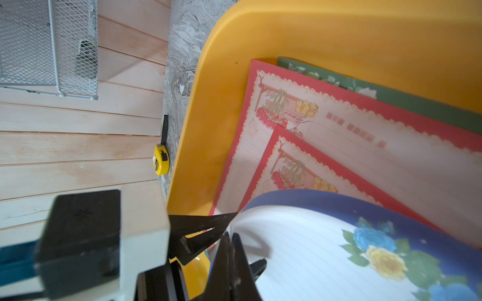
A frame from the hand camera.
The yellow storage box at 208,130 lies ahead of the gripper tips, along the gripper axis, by 9.8 cm.
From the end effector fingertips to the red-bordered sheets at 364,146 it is 10.1 cm.
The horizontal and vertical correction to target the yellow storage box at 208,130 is 2.5 cm left and 2.6 cm up.
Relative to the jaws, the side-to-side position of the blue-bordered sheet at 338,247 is 6.2 cm right.
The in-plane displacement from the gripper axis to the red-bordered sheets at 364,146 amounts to 8.6 cm right and 4.0 cm up.
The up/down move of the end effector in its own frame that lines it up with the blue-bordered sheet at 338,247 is 0.5 cm down.
